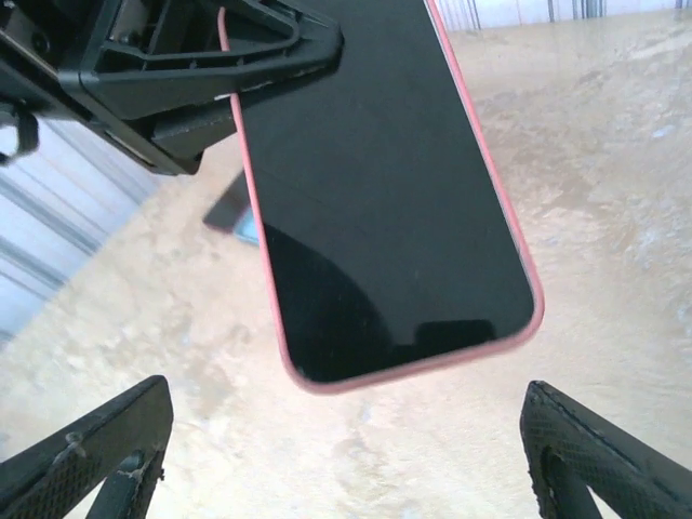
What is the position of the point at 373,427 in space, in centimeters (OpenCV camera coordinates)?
(2.0, 11.1, 27.5)

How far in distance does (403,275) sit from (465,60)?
0.45m

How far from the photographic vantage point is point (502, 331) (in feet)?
0.35

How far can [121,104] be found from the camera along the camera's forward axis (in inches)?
5.68

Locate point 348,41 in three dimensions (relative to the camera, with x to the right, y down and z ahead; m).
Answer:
(0.002, -0.073, 0.144)

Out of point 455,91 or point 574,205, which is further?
point 574,205

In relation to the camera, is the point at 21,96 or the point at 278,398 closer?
the point at 21,96

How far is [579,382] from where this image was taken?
235 mm

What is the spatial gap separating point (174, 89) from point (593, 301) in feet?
0.83

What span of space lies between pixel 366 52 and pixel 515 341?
10.2 cm

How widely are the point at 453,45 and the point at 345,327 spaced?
508 mm

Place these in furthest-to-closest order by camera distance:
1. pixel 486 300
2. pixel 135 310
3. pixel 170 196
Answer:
pixel 170 196 → pixel 135 310 → pixel 486 300

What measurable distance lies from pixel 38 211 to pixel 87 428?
0.72m

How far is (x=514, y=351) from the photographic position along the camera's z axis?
0.860ft

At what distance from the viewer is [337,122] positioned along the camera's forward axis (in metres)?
0.14

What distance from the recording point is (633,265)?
0.26 meters

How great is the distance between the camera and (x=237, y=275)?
44.4cm

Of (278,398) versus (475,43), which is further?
(475,43)

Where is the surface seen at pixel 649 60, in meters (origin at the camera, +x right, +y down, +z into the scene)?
(0.258, -0.166, 0.356)

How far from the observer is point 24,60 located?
0.436 ft

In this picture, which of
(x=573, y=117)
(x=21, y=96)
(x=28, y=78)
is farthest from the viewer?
(x=573, y=117)

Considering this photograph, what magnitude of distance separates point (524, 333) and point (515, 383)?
16.3 centimetres

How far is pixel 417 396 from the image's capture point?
274mm
